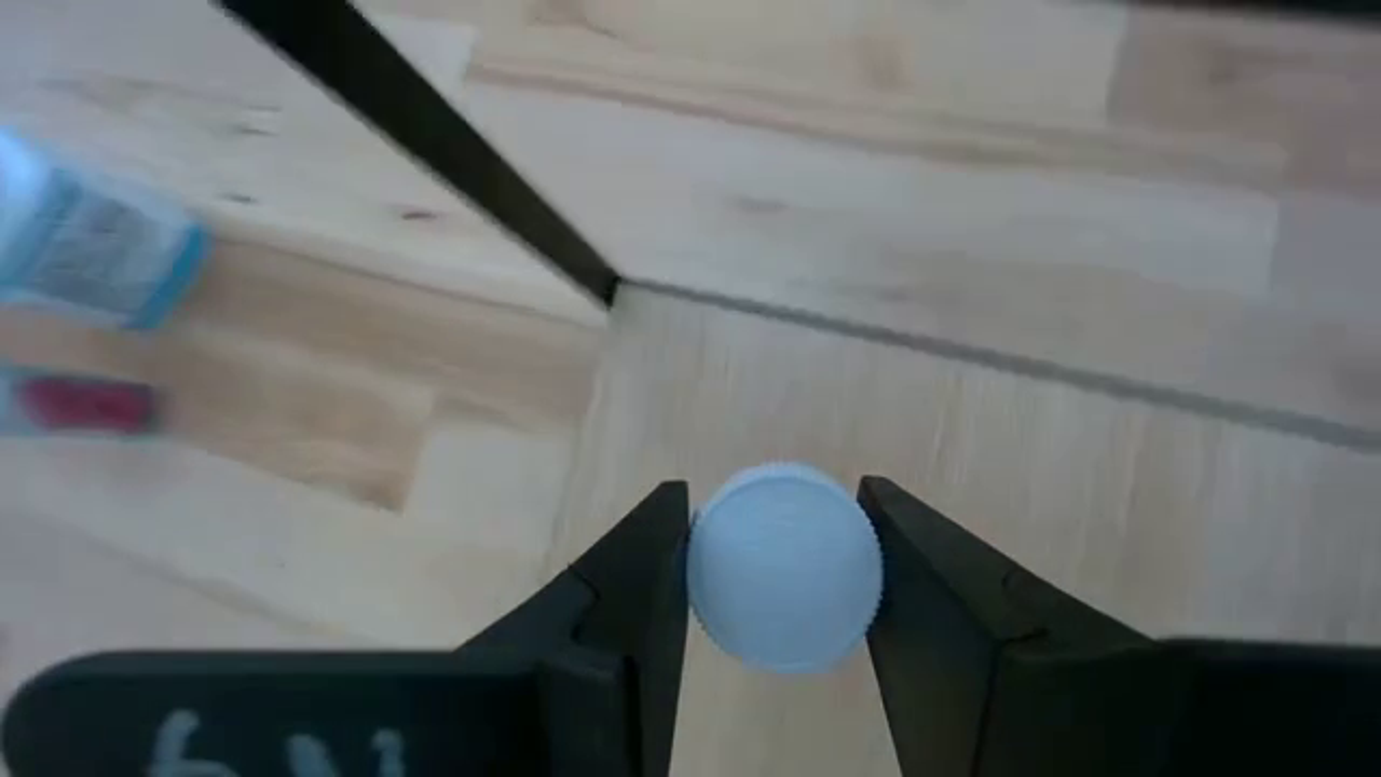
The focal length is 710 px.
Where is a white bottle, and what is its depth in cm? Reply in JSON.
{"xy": [102, 247], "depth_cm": 22.7}
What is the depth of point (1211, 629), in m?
0.14
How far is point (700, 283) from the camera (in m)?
0.22
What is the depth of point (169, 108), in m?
0.28
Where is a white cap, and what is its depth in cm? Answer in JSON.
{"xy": [784, 557], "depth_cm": 9.1}
